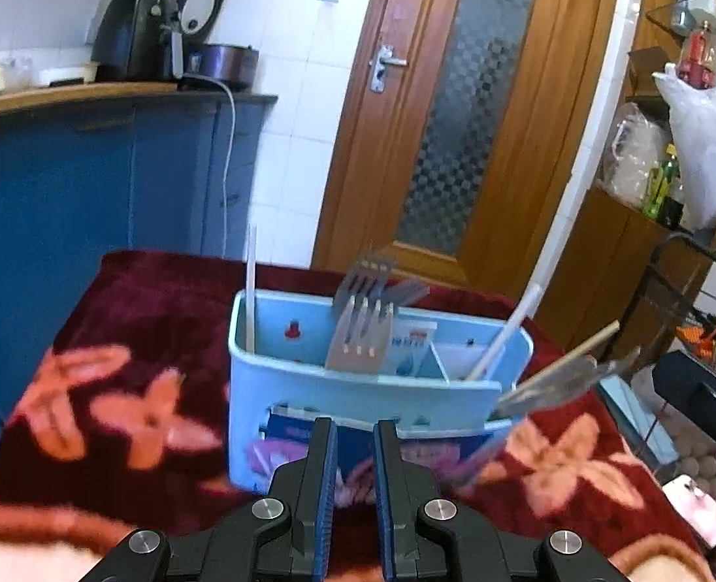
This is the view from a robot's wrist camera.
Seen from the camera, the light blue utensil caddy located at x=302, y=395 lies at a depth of 0.19 meters.
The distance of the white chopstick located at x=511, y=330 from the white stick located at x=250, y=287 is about 0.18 meters.
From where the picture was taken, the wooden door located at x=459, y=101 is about 1.29 meters away.
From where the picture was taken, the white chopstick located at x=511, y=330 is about 0.27 meters away.
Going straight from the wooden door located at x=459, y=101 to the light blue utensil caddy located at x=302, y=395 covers 1.38 meters.
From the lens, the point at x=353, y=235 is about 1.55 meters away.
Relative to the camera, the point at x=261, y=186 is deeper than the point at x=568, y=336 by 0.41 meters.
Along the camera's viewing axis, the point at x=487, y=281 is 1.55 meters out.
